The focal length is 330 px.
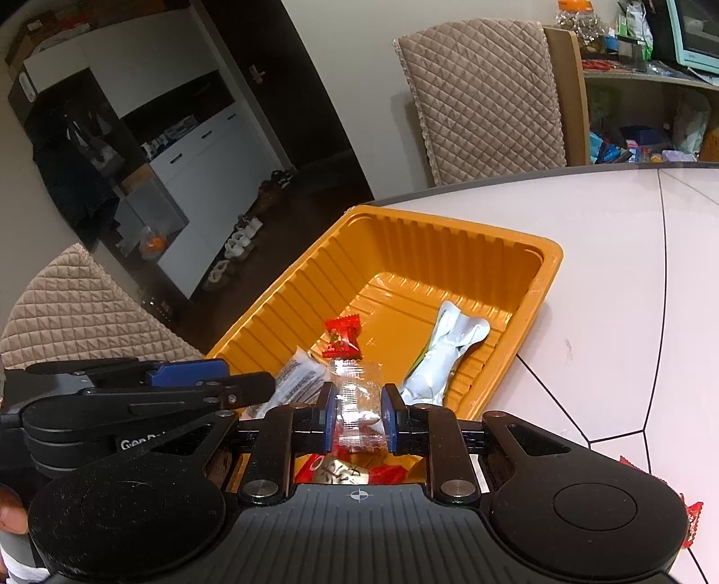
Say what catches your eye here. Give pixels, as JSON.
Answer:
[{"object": "clear candy wrapper", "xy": [357, 398]}]

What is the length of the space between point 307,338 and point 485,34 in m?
0.921

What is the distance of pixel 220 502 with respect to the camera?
0.050m

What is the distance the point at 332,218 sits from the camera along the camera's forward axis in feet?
6.687

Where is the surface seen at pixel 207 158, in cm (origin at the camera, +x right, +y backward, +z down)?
(-108.0, -206.4, -109.1)

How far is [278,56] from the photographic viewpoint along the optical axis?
2.099 m

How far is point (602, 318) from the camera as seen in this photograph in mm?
225

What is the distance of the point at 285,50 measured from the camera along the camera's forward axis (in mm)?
2048

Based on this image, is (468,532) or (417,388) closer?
(468,532)

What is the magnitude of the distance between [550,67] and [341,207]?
5.195 ft

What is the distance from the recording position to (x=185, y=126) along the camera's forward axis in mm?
1938

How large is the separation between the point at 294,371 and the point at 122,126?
209.8 centimetres

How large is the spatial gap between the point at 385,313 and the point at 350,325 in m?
0.036

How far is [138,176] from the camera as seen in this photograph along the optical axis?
5.364ft

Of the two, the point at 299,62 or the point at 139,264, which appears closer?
the point at 139,264

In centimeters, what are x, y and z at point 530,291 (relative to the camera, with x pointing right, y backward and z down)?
(10.9, -19.2, -1.2)

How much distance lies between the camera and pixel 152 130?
167.2 centimetres
